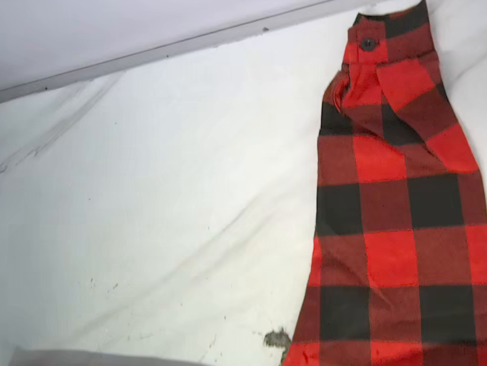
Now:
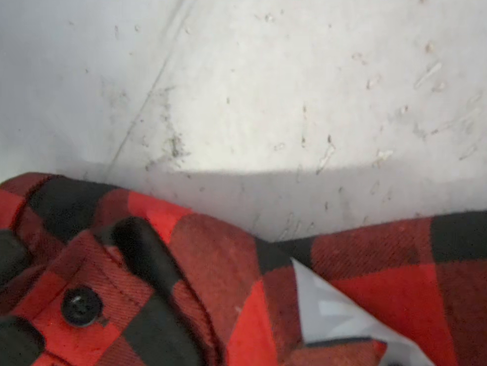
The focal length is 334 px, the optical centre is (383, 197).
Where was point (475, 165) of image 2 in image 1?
out of view
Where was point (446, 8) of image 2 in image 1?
out of view
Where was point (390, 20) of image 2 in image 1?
out of view
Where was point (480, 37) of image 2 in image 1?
out of view
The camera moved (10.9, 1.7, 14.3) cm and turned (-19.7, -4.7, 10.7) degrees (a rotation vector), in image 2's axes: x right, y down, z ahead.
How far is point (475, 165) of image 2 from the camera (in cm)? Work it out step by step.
In image 1: out of view, so can't triangulate
Estimated depth ≈ 8.7 cm
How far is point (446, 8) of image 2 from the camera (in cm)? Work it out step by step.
In image 1: out of view, so can't triangulate
Estimated depth ≈ 8.2 cm
